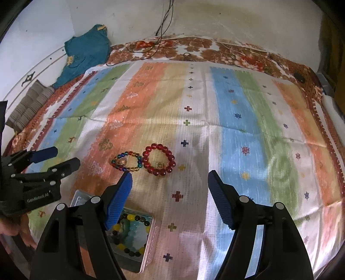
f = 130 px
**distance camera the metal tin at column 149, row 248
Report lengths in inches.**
6.2 inches

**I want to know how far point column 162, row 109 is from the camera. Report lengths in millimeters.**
356 millimeters

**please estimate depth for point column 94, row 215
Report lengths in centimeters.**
5.9 centimeters

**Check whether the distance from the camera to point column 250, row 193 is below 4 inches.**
No

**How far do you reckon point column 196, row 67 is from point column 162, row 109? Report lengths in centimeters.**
32.1 centimeters

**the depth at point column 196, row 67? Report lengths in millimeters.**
521 millimeters

